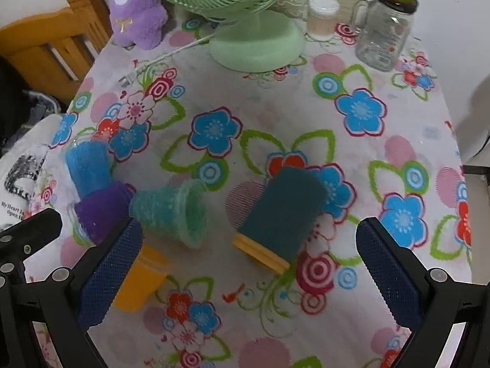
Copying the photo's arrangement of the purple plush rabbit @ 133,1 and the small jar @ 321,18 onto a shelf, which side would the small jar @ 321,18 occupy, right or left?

right

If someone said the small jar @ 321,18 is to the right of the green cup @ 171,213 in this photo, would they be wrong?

no

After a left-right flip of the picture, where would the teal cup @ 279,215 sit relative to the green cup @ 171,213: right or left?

left

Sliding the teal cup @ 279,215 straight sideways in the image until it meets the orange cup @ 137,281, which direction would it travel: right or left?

left

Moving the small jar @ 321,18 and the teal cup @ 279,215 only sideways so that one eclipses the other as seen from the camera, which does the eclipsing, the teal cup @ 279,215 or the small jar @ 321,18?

the teal cup

